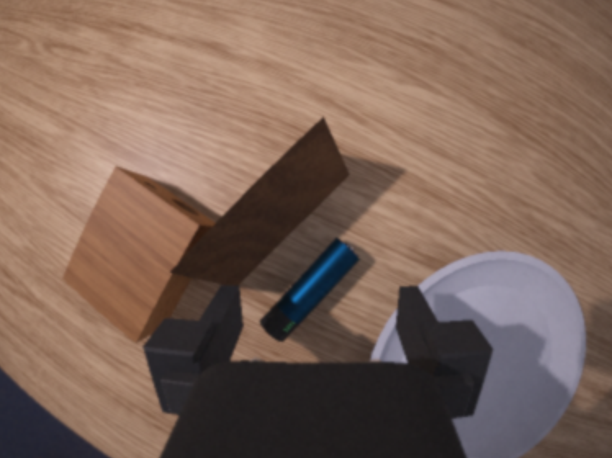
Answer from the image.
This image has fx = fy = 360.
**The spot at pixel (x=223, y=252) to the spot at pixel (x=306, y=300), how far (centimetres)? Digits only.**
5.2

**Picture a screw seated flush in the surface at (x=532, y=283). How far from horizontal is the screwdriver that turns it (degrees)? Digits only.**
56

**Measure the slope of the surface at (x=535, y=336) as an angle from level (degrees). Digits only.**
0

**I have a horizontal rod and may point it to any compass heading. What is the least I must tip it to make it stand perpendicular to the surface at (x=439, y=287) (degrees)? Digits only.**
53

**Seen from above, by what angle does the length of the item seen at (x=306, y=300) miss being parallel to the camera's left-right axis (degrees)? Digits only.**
48

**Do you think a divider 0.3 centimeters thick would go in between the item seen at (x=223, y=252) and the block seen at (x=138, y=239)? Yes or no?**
yes

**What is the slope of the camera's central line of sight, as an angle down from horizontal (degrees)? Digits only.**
86

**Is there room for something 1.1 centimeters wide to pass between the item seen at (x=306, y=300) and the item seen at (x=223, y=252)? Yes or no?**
yes

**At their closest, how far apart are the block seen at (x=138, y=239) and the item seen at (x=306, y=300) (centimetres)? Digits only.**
4.9

